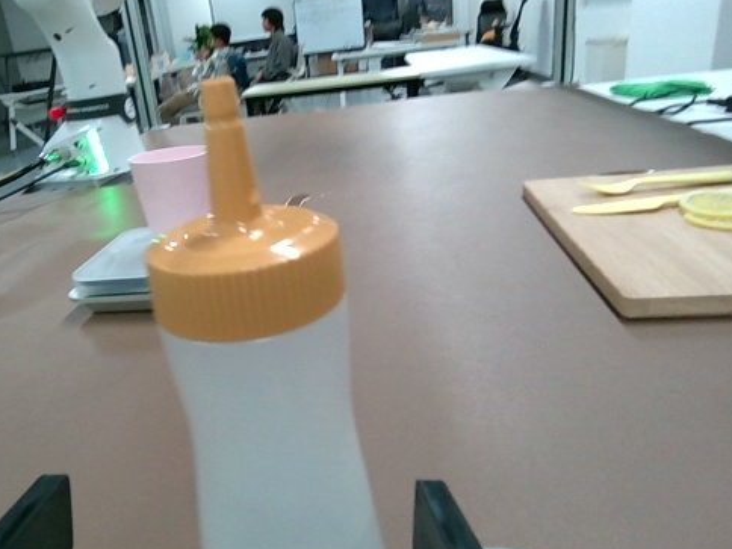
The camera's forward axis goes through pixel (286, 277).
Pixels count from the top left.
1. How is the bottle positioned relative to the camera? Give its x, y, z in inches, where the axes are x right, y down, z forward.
(-0.1, 1.3, 5.8)
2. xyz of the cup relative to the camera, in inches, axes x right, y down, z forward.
(-4.0, -3.1, 19.9)
